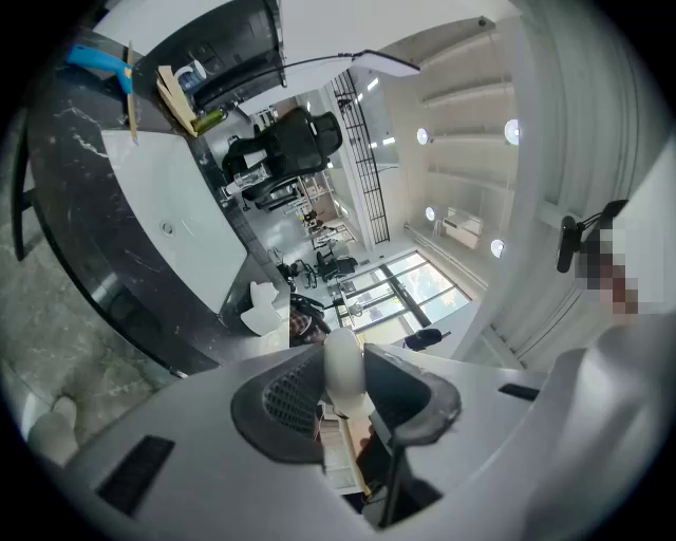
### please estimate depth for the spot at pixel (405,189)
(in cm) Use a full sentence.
The spot at pixel (405,189) is at a depth of 583 centimeters.

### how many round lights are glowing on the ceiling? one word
four

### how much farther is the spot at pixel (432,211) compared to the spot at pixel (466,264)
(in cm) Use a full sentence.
The spot at pixel (432,211) is farther from the camera than the spot at pixel (466,264) by 85 centimeters.

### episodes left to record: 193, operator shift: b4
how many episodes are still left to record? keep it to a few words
193 episodes

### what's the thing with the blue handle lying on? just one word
counter

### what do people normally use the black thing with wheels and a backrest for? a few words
sitting at a desk

